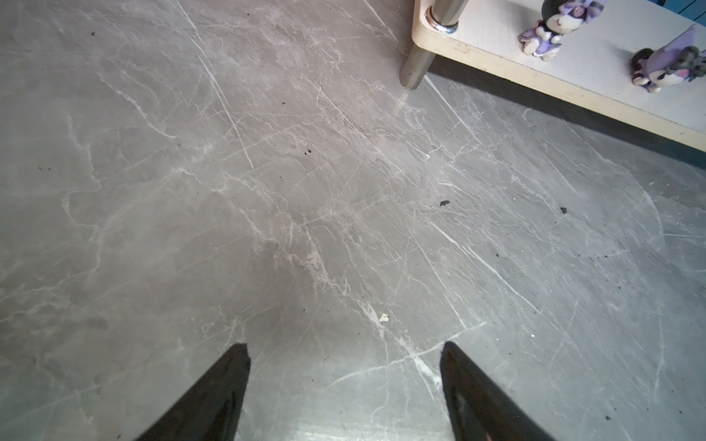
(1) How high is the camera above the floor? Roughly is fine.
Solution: Around 198 mm
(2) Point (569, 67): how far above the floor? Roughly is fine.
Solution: Around 66 mm
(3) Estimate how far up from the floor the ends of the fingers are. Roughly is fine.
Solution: Around 94 mm
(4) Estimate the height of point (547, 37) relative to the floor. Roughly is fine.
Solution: Around 82 mm
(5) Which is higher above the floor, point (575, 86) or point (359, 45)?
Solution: Point (575, 86)
